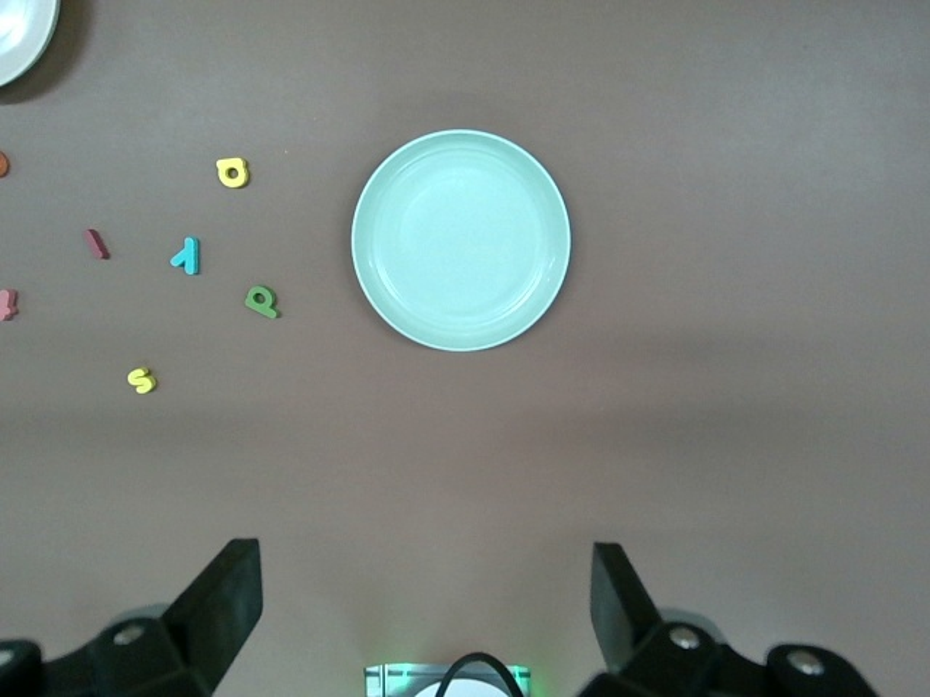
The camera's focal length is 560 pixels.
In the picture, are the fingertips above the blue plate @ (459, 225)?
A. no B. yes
A. no
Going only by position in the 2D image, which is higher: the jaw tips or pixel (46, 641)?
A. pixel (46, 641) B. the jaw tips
B. the jaw tips
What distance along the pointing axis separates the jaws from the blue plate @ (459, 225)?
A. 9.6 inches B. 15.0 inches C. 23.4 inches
B. 15.0 inches
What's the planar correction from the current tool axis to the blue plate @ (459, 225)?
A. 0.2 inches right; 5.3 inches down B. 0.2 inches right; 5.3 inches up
B. 0.2 inches right; 5.3 inches up
